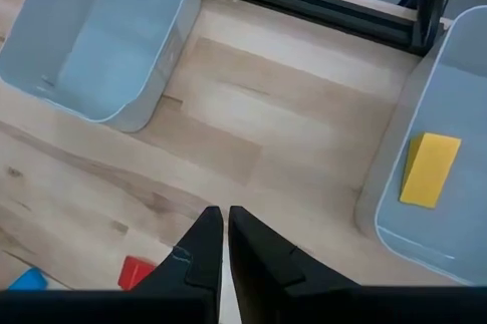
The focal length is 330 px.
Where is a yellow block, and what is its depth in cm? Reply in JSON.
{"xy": [434, 148], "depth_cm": 27.7}
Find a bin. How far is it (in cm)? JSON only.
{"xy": [460, 99], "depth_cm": 30.2}
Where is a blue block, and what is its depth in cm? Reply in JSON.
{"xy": [32, 281], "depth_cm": 33.8}
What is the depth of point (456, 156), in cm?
29.8
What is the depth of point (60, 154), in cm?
36.6
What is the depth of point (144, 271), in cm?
33.0
